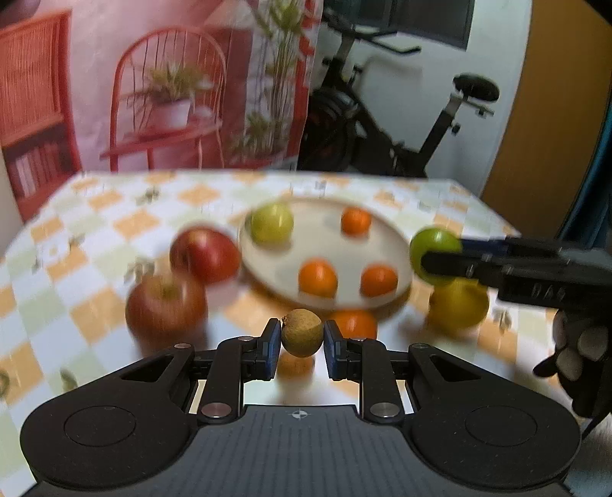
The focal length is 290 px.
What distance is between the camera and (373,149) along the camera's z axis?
4.170 feet

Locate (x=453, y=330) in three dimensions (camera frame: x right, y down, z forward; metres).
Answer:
(0.151, 0.071, 0.248)

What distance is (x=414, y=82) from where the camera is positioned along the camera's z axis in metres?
1.21

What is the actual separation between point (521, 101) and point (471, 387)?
0.96 meters

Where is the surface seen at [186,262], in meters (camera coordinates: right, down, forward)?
(-0.099, 0.003, 0.235)

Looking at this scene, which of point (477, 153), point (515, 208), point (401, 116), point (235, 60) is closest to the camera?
point (515, 208)

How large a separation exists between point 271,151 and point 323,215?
95.4 centimetres

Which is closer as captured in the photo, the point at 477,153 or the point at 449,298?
the point at 449,298

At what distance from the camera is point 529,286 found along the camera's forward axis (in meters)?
0.12

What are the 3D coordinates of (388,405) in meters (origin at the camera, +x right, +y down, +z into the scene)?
(0.022, 0.036, 0.062)

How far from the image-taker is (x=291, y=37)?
0.93 meters

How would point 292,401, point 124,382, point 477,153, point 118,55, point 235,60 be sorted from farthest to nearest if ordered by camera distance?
point 477,153 → point 235,60 → point 118,55 → point 292,401 → point 124,382

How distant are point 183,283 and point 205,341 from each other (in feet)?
0.18

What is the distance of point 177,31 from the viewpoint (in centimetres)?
58.1

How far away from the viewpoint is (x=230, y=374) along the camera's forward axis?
0.260 ft

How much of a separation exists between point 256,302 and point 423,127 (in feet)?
4.75

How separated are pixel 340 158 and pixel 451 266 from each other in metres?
1.32

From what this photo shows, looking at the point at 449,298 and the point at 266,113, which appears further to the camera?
the point at 266,113

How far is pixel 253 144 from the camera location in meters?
1.12

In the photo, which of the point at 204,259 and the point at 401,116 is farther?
the point at 401,116

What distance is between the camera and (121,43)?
47.4cm

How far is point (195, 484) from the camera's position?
3.6cm

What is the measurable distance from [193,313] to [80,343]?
0.12 m
